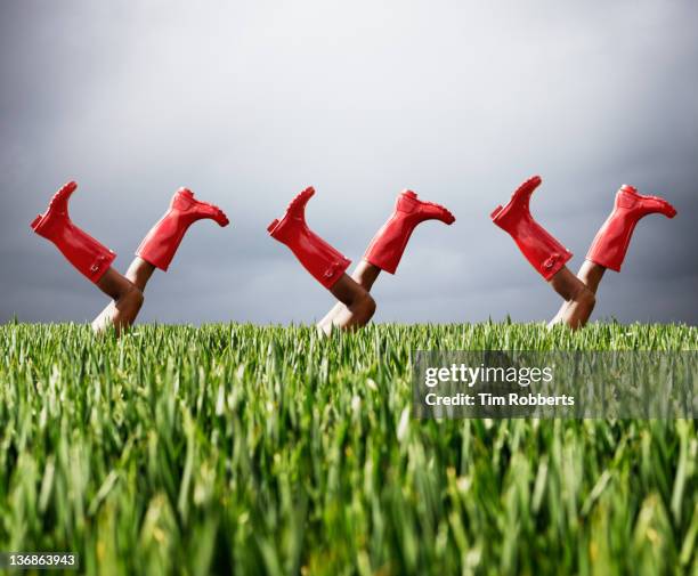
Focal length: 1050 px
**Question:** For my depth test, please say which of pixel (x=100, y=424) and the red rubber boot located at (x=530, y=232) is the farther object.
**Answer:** The red rubber boot located at (x=530, y=232).

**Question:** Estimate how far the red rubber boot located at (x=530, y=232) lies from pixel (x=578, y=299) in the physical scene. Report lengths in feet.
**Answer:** 1.1 ft.

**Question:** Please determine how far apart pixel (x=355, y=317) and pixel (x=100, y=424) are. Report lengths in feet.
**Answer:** 6.0 ft.

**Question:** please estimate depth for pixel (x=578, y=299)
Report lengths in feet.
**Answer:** 13.8 ft.

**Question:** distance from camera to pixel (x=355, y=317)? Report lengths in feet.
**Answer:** 13.2 ft.

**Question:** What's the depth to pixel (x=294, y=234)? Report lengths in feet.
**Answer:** 13.0 ft.

